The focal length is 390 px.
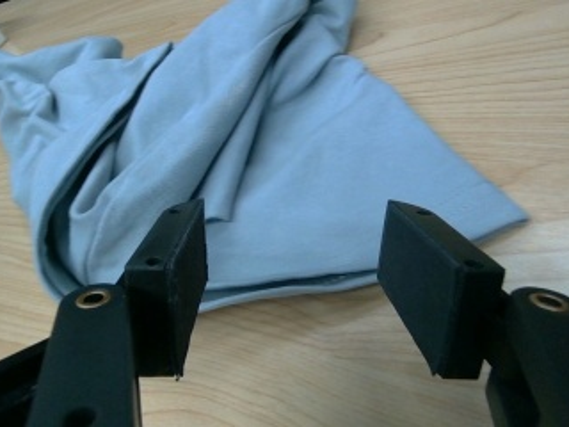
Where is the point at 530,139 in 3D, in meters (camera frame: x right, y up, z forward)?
(0.095, 0.029, 0.156)

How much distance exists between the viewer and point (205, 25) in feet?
0.682

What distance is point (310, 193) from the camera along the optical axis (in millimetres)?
170

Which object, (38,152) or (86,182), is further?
(38,152)

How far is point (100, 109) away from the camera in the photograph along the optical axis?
204 mm

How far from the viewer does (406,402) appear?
119 mm

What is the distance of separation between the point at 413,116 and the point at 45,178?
0.174 metres

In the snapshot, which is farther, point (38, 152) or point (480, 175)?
point (38, 152)

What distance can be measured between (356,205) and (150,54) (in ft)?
0.562

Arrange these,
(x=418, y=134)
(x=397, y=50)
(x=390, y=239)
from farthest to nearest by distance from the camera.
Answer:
(x=397, y=50), (x=418, y=134), (x=390, y=239)

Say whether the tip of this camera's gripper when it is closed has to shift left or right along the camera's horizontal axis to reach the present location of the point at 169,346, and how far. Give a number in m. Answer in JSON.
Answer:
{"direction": "left", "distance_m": 0.023}

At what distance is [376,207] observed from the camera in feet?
0.514

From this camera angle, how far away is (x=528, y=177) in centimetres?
14.8

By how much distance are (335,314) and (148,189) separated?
0.092 metres

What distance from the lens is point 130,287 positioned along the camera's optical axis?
71 mm

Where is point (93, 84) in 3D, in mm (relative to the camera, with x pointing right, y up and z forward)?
(-125, 85, 244)

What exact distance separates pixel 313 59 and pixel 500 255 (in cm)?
12.8

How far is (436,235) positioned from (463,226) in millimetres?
64

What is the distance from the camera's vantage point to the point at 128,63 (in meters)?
0.244

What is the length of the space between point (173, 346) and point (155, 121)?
148 mm

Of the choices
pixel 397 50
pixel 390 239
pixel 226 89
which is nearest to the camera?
pixel 390 239

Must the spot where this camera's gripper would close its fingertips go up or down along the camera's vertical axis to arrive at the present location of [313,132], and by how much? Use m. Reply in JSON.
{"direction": "up", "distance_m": 0.045}

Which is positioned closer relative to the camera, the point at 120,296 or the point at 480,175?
the point at 120,296

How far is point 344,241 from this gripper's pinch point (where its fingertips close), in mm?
48

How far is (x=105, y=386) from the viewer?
0.049m

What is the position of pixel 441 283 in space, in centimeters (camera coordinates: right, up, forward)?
(3.0, -1.4, 7.7)

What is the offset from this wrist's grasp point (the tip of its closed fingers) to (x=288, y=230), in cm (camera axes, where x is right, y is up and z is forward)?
(0.1, -0.1, 5.2)
